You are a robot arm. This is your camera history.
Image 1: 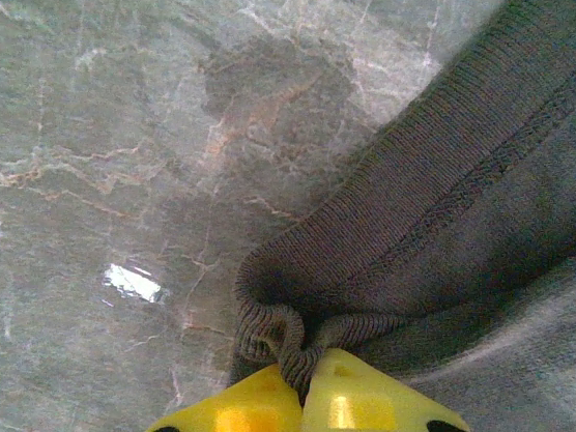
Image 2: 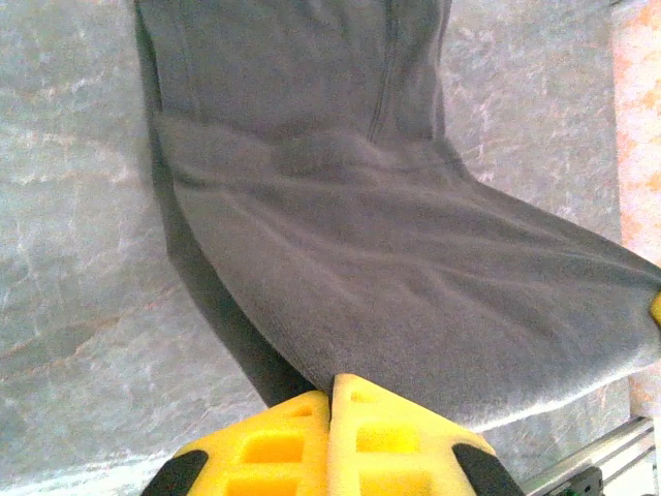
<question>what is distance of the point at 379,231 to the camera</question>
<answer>About 11.3 inches</answer>
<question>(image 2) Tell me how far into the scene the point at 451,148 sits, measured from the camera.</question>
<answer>About 15.3 inches</answer>
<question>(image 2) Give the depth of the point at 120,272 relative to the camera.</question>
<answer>About 8.9 inches</answer>
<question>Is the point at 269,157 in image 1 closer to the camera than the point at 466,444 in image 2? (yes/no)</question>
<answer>No</answer>
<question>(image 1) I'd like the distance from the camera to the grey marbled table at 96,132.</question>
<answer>About 3.3 inches</answer>
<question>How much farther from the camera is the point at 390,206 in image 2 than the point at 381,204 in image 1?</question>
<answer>8.7 inches</answer>
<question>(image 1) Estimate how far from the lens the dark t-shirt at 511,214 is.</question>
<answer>About 3.3 inches</answer>
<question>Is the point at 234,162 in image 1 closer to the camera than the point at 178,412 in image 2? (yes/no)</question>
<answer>Yes</answer>
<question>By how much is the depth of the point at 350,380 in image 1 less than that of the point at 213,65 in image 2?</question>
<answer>7.1 inches</answer>
